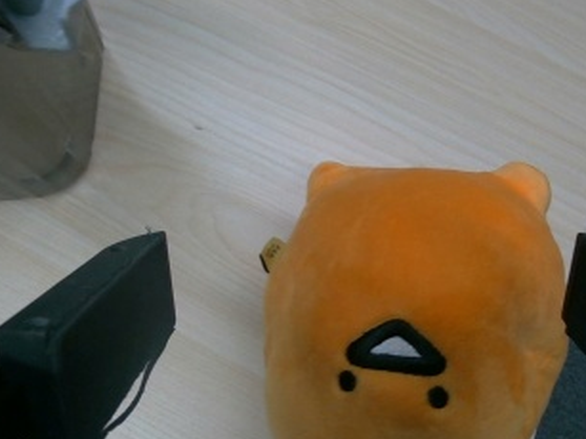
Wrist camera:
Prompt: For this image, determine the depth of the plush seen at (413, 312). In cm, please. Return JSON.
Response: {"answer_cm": 11.8}

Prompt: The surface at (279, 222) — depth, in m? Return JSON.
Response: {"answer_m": 0.246}

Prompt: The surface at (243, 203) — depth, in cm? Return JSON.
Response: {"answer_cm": 24.9}

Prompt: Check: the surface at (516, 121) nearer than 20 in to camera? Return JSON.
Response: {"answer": true}

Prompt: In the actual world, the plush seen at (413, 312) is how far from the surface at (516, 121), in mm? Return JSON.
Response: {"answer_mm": 219}

